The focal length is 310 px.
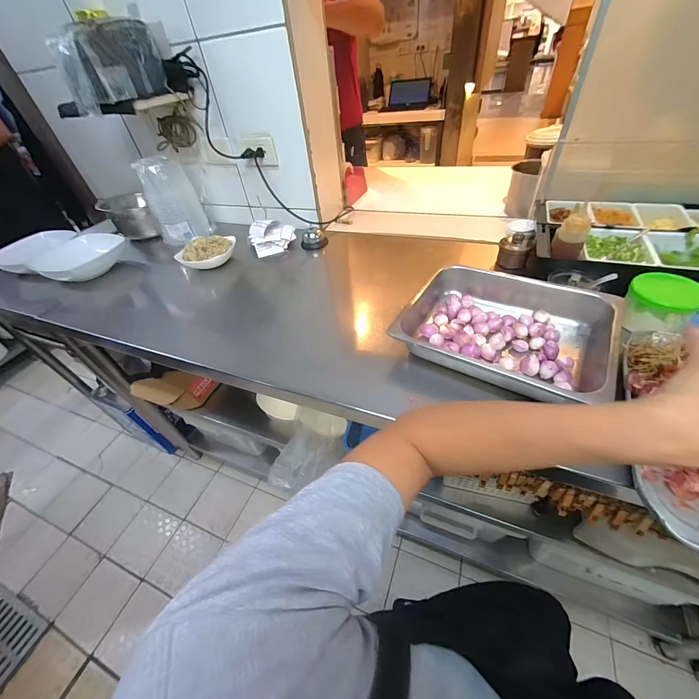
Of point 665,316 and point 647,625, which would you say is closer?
point 665,316

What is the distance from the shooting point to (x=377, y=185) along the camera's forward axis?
1455 mm

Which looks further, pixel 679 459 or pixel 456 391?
pixel 456 391

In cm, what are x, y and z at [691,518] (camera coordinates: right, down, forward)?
(38.4, 19.0, 34.3)

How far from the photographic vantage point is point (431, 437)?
12.15 inches

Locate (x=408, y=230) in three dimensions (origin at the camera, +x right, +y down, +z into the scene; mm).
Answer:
(193, -390, 1002)

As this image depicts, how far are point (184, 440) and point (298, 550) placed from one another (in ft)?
4.920

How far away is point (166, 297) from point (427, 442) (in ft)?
5.944

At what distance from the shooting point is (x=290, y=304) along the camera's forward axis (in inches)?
49.95

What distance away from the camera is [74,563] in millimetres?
1191

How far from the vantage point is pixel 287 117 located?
83.7 centimetres

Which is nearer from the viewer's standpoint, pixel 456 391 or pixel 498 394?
pixel 498 394

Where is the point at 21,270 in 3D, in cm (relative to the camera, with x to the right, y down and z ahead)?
(-108.5, -26.3, 101.3)

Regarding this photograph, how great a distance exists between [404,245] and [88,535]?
1683mm

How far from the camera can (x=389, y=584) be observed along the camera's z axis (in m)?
1.025

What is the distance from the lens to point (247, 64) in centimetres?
79.2

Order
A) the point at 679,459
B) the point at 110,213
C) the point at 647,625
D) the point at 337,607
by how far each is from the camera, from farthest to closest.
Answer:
the point at 110,213
the point at 647,625
the point at 679,459
the point at 337,607

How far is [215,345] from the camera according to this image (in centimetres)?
129.8

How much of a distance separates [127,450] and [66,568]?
49.2 centimetres

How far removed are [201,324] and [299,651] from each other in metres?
1.267

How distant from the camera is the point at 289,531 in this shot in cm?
20.4

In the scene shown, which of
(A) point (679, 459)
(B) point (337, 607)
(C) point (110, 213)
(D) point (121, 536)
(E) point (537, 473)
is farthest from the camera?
(D) point (121, 536)

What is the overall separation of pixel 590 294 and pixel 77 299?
1.406 meters
